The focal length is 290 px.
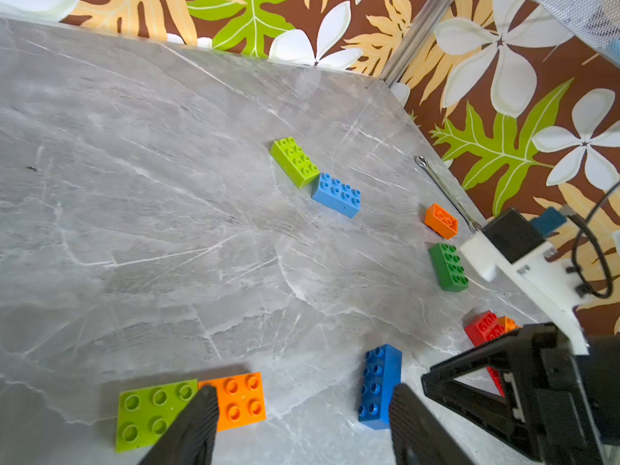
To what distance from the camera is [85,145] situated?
277 mm

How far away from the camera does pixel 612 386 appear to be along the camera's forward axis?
16.1cm

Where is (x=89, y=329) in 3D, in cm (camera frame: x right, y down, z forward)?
(-16.1, 6.6, 20.7)

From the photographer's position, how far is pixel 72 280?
21.7 centimetres

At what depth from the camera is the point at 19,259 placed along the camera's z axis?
0.683 feet

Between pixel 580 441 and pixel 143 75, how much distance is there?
0.49 meters

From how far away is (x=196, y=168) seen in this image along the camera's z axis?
32.3cm

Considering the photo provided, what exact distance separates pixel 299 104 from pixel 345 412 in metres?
0.42

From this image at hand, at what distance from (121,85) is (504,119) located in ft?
2.13

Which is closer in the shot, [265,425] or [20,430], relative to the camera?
[20,430]

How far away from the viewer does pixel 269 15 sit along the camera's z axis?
0.49 meters

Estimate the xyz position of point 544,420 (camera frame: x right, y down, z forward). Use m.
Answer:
(0.134, 0.101, 0.166)

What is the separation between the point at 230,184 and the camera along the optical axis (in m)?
0.33

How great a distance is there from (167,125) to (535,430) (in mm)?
409

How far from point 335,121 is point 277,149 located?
0.18m

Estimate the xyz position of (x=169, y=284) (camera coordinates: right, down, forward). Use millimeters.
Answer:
(-122, 42, 248)

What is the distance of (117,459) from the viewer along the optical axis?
0.592 feet

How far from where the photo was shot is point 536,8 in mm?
516

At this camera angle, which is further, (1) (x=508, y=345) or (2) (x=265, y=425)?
(2) (x=265, y=425)

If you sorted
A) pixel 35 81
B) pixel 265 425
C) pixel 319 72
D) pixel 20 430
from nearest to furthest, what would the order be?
pixel 20 430, pixel 265 425, pixel 35 81, pixel 319 72

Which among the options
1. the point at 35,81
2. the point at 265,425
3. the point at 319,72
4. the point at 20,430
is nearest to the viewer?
the point at 20,430

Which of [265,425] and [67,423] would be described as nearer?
[67,423]

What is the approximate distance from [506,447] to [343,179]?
36.2 centimetres
